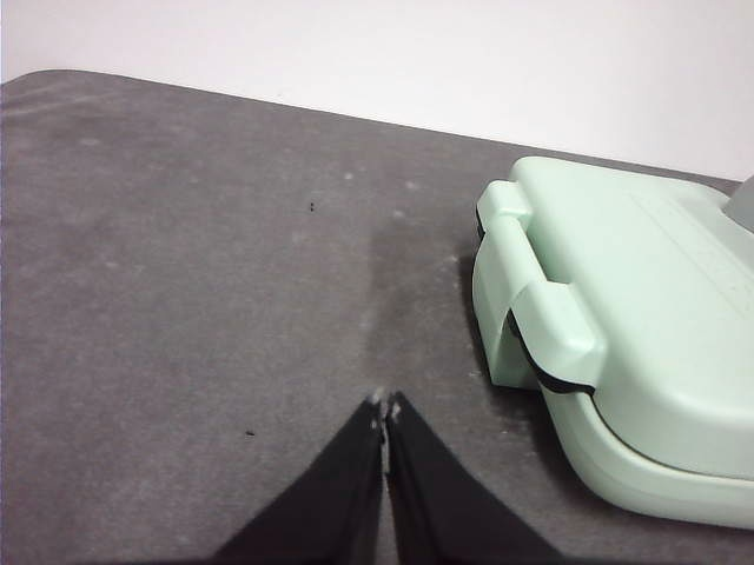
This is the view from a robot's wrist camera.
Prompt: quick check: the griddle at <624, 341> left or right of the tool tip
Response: Should be right.

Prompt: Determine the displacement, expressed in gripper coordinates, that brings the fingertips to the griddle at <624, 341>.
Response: It's 9.5 cm to the right, 2.7 cm down and 8.8 cm forward.

